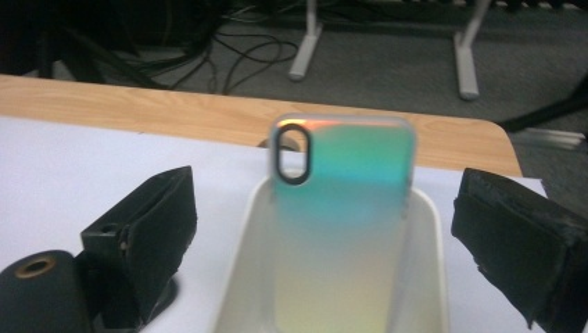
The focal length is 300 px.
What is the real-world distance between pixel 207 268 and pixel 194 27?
154.1 centimetres

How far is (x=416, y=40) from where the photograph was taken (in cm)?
156.0

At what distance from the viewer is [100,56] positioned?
4.244 ft

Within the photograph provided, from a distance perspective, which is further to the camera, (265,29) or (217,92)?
(265,29)

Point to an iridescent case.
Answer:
[340, 201]

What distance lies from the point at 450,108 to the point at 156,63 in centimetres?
136.7

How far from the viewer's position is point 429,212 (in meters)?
0.156

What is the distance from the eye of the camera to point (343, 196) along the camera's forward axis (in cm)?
16.1

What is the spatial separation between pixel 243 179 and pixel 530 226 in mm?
242

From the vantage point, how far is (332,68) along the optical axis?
4.785 feet

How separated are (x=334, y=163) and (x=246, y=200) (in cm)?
13.9

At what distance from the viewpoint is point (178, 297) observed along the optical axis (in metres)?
0.223

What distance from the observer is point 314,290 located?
0.182 metres

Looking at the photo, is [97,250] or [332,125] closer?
[97,250]

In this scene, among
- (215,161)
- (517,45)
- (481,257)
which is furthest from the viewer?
(517,45)

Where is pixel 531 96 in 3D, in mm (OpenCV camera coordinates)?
(1018, -296, 1276)

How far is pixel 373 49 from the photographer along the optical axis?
1.535 meters

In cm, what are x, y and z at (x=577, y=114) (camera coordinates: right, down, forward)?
(112.4, -20.3, 118.5)
